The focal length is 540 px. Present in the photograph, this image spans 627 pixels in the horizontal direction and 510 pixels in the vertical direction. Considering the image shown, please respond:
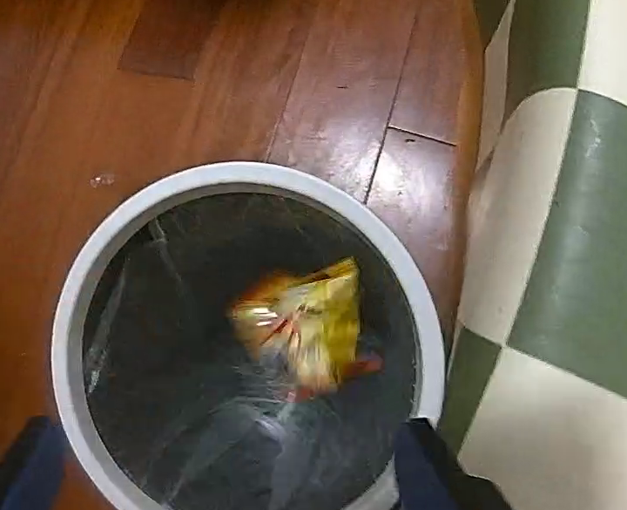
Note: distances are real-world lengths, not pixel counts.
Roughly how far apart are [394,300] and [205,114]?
0.40m

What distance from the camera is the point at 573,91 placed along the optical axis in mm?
135

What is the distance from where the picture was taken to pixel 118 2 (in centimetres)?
66.5

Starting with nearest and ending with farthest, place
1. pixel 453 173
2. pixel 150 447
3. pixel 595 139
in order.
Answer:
pixel 595 139
pixel 150 447
pixel 453 173

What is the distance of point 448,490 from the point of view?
9.0cm

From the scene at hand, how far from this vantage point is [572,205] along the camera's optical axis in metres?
0.13

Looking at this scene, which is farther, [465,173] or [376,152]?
[376,152]

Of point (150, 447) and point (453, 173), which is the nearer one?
point (150, 447)

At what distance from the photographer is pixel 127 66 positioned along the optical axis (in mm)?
649

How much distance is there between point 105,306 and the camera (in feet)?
1.13

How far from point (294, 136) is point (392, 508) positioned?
0.42 m

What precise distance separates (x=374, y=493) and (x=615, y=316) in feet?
0.69

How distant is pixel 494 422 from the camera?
13.0 cm

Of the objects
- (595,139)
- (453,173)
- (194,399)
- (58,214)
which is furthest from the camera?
(58,214)

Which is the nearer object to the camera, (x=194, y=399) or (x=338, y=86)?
(x=194, y=399)

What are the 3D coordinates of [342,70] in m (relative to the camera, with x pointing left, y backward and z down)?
(-0.038, -0.599, -0.213)

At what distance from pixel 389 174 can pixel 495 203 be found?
416 mm

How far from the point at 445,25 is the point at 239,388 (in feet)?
1.54

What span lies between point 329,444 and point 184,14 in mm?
549

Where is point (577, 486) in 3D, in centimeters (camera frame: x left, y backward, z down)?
(-7.2, -12.1, 5.9)

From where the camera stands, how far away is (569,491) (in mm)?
121

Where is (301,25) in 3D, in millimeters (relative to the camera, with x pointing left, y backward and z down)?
(7, -614, -278)

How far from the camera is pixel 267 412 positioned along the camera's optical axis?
20.49 inches
